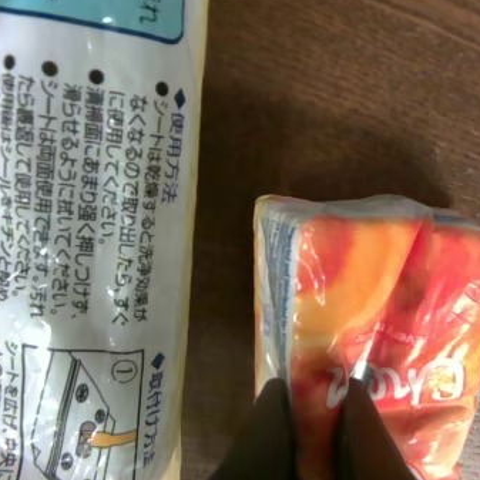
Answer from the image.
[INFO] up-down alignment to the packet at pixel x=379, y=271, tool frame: Up: 0.03 m
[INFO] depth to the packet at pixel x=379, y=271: 0.08 m
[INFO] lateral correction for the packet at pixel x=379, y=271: Right
